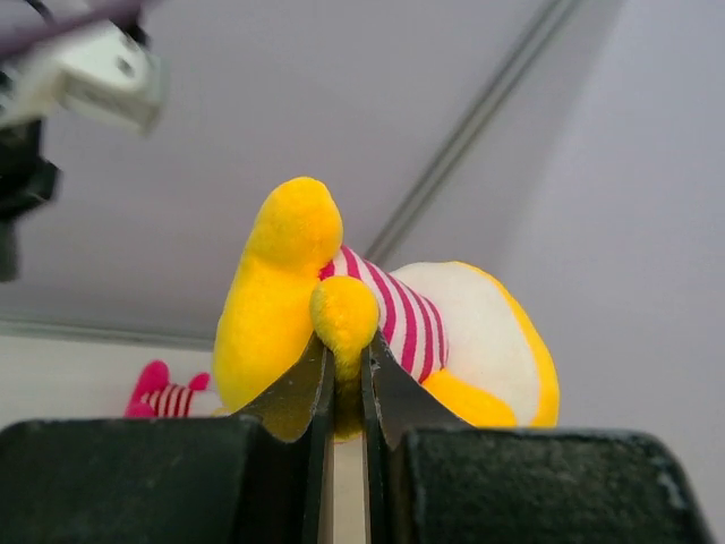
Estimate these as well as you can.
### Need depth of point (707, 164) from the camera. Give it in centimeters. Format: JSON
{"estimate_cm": 42.9}

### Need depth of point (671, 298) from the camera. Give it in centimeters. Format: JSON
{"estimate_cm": 43.6}

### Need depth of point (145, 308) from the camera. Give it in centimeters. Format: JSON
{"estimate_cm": 71.7}

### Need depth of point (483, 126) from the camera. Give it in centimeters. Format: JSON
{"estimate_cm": 65.6}

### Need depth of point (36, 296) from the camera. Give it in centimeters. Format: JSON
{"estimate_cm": 63.4}

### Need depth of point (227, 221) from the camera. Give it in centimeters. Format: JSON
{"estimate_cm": 65.6}

